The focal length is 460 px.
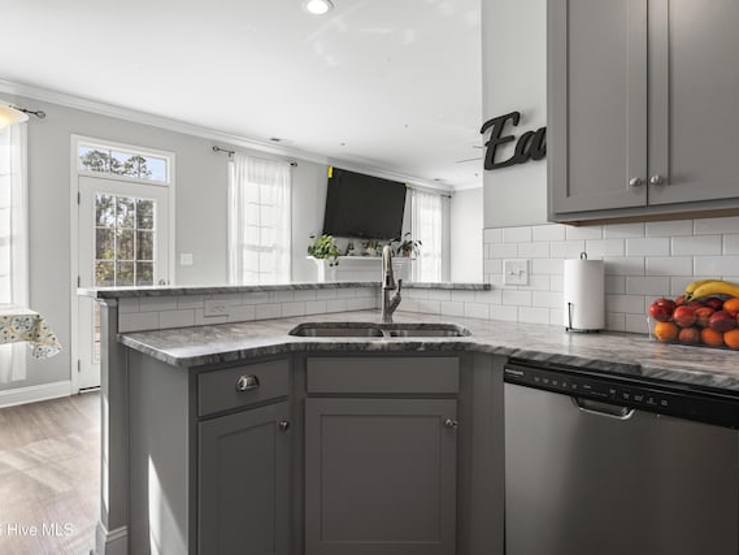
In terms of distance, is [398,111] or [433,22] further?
[398,111]

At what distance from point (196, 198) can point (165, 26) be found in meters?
2.26

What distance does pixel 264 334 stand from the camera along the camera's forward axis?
5.71ft

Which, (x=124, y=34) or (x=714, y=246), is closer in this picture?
(x=714, y=246)

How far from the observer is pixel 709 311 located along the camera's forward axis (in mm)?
1454

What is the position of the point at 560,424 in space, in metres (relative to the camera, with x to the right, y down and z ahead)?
(0.55, 0.42, 1.33)

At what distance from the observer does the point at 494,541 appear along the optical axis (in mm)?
1531

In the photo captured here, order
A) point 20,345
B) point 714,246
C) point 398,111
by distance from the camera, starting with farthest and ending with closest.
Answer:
point 398,111
point 20,345
point 714,246

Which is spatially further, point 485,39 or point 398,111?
point 398,111

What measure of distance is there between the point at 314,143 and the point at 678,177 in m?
4.77

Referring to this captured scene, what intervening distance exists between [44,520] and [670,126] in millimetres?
2952

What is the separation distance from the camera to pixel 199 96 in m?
4.13

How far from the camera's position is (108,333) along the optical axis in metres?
1.71

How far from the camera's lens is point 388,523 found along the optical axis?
5.14 ft

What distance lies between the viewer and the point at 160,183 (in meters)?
4.73

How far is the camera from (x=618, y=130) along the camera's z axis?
1.54 m

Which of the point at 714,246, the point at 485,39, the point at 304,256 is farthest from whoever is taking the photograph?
the point at 304,256

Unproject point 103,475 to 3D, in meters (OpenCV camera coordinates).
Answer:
(-1.01, 0.75, 1.74)

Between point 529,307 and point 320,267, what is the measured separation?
4.28 m

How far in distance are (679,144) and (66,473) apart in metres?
3.27

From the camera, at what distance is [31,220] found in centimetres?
392

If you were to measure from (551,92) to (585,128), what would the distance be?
0.20 m

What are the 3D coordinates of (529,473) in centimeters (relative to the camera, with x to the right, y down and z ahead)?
(49, 60, 141)
